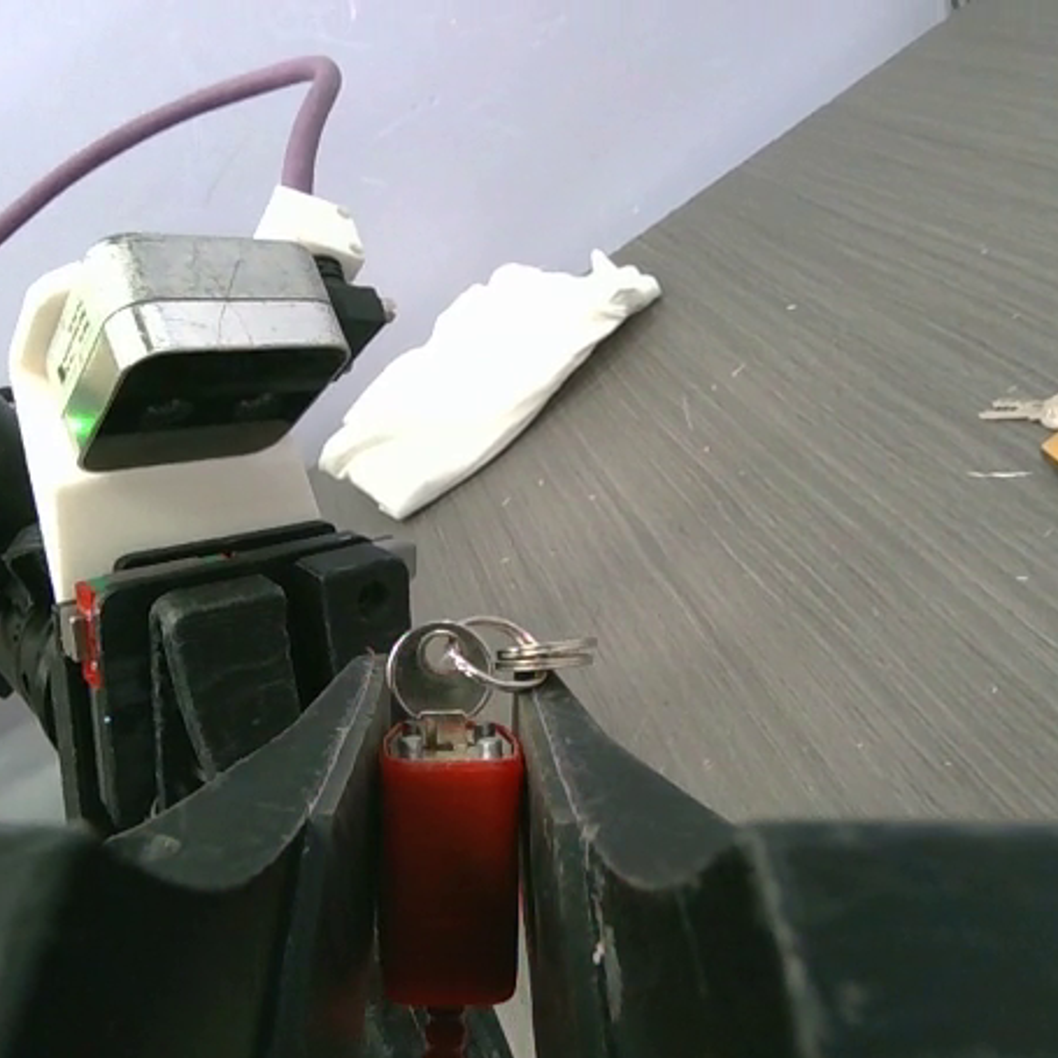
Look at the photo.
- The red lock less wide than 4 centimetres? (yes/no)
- Yes.
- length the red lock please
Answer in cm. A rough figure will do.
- 3 centimetres.
